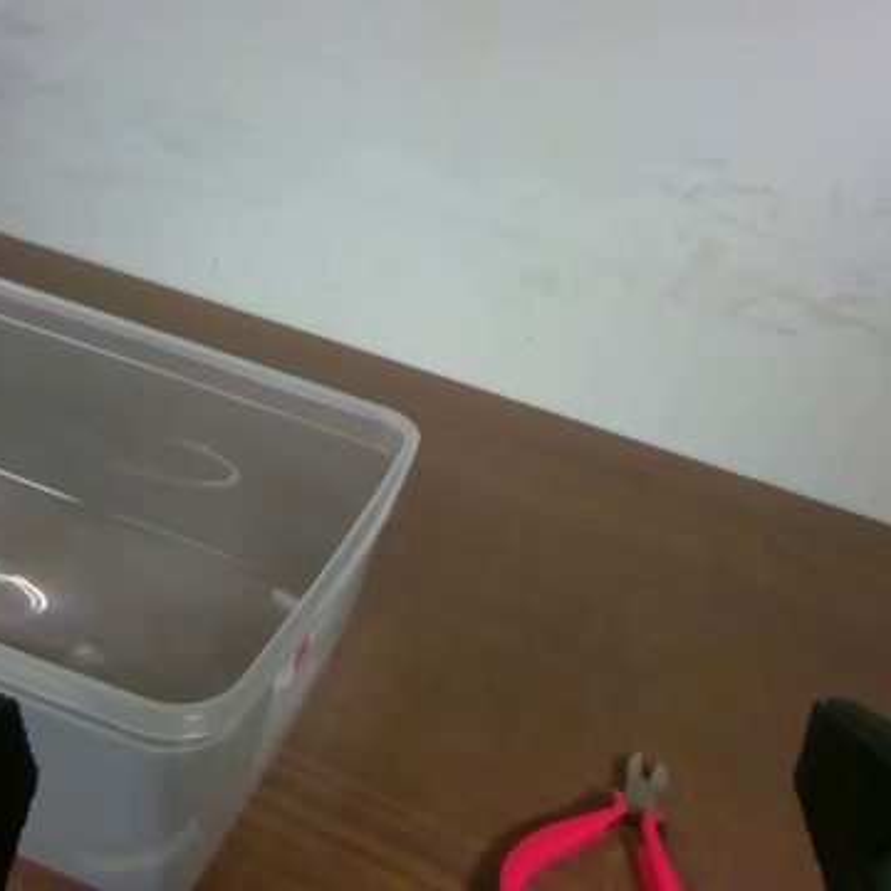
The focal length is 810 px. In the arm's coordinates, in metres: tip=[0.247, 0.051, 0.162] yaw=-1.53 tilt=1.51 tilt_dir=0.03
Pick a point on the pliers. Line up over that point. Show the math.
Pliers: pixel (565, 837)
Where the gripper would land: below the image
Gap right in the image ≈ 0.093 m
Gap up in the image ≈ 0.118 m
Image right, in the arm's axes = (cos(yaw), sin(yaw)) = (cos(-1.53), sin(-1.53)) = (0.041, -0.999)
Image up, in the arm's axes = (-sin(yaw), cos(yaw)) = (0.999, 0.041)
Move = gap right * image right + gap up * image up = 0.093 * (0.041, -0.999) + 0.118 * (0.999, 0.041) = (0.122, -0.088) m
New position = tip + move = (0.247, 0.051) + (0.122, -0.088) = (0.369, -0.037) m
Length of the move = sqrt(0.122^2 + (-0.088)^2) = 0.150 m
Lined up before moving (within 0.02 m)? 0.150 >= 0.02, so no
